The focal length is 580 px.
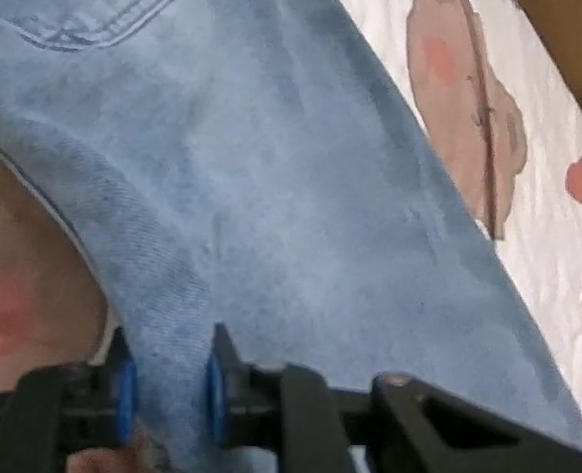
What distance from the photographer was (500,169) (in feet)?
1.40

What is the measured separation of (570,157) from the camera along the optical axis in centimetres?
55.7

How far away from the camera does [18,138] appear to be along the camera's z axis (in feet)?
0.44

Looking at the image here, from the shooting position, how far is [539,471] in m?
0.07

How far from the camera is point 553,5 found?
23.53 inches

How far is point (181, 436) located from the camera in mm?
127

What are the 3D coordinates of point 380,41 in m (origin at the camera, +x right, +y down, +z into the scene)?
(0.059, -0.120, 0.343)

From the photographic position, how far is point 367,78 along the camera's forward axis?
278 mm

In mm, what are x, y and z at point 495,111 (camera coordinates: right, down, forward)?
(167, -97, 434)

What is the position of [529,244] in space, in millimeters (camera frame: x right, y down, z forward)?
(201, 9, 452)

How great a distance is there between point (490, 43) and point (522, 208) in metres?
0.14

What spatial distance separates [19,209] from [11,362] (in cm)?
5.5

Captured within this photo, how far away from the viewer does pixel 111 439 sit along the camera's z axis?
97mm

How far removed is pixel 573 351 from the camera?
50.0cm
